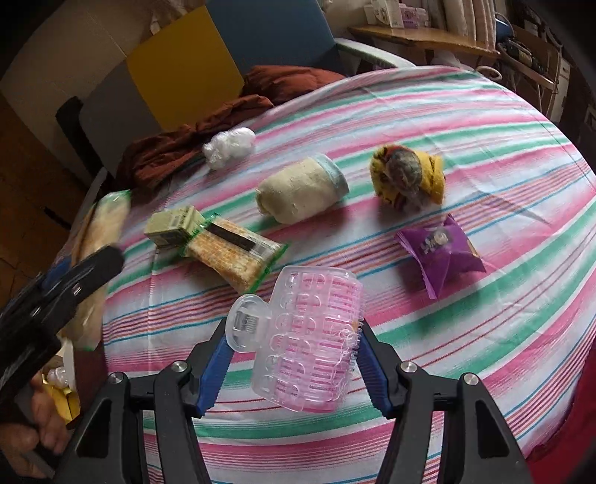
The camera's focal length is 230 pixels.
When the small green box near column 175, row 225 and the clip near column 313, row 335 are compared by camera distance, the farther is the small green box.
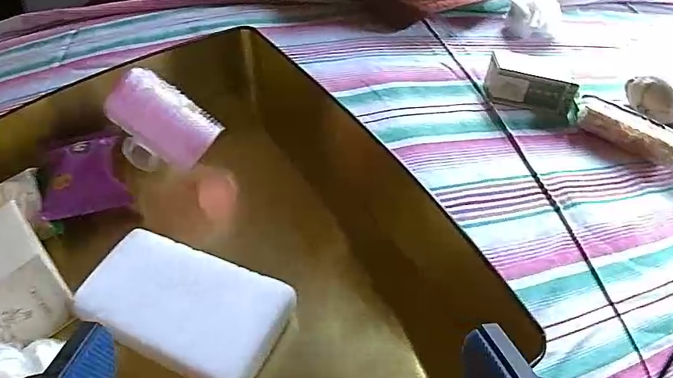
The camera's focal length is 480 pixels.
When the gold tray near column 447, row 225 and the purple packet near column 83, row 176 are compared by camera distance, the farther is the purple packet.
